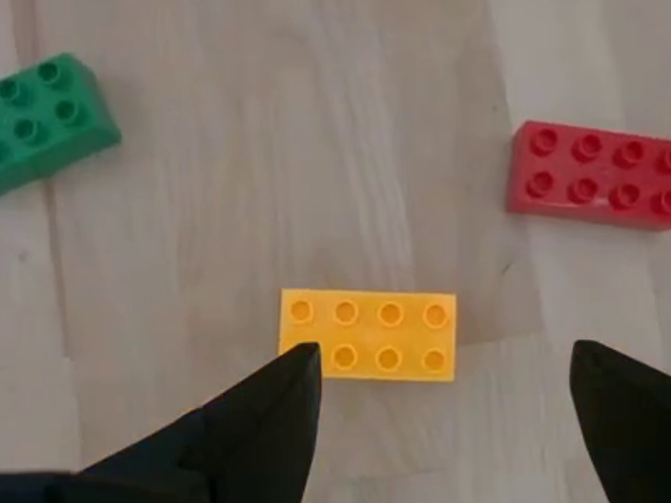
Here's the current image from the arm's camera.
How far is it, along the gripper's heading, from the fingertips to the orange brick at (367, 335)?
about 75 millimetres

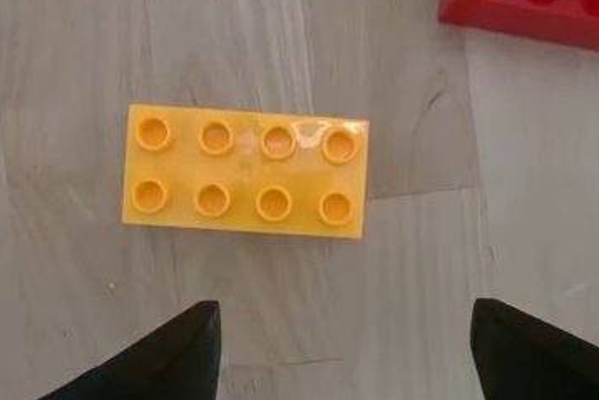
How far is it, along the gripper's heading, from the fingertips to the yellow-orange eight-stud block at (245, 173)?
about 40 millimetres

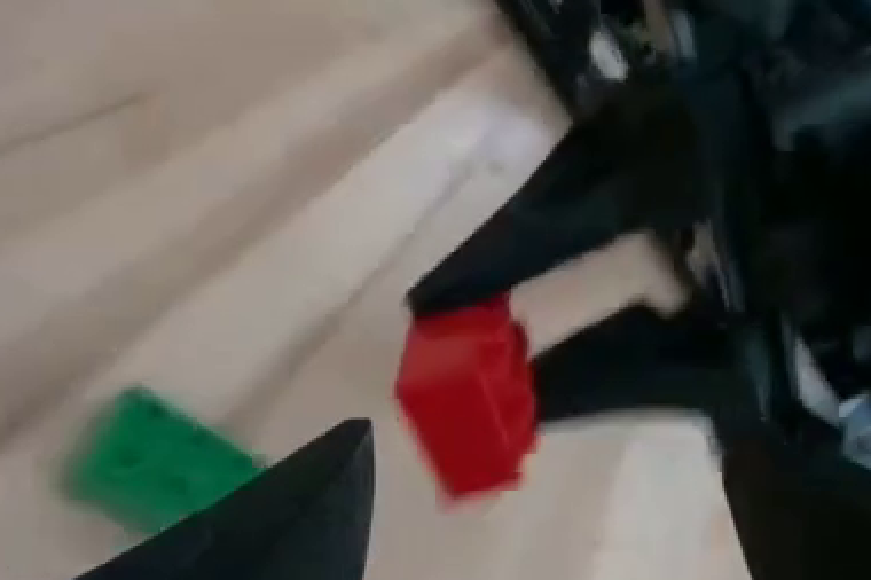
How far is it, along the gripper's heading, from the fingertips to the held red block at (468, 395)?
about 43 millimetres

